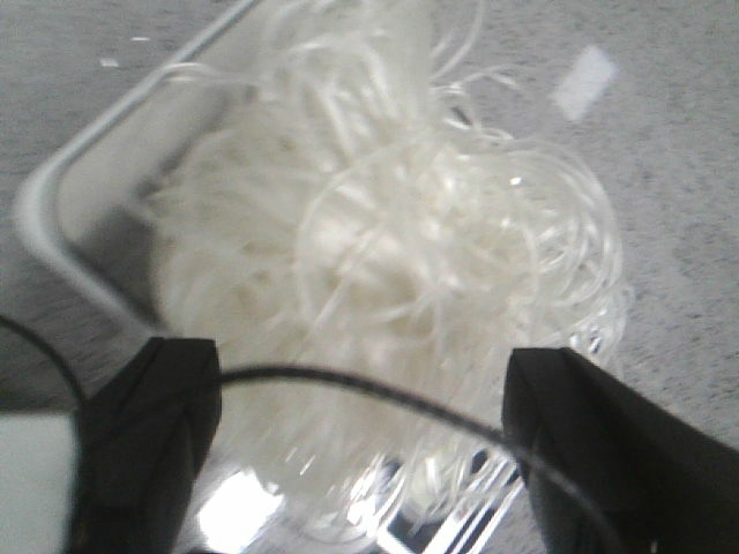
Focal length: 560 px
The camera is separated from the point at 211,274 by 7.0 inches.
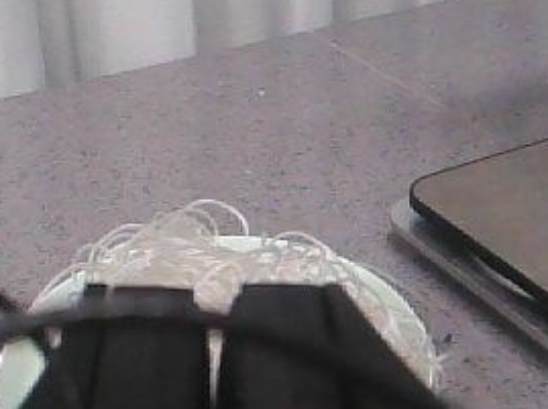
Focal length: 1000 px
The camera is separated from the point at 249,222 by 22.3 inches.
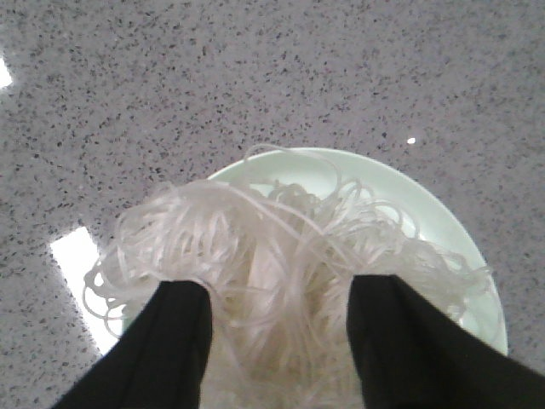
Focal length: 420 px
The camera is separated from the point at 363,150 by 9.9 inches.
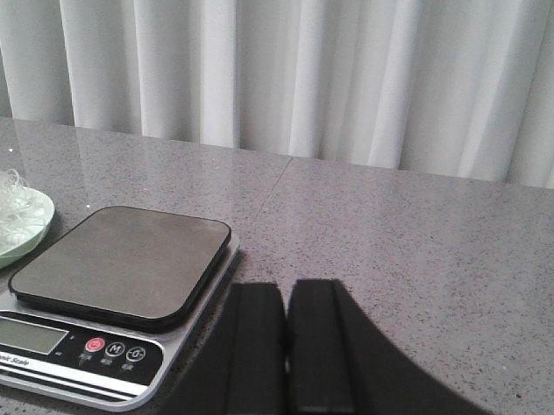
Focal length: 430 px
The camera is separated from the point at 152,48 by 27.3 inches.
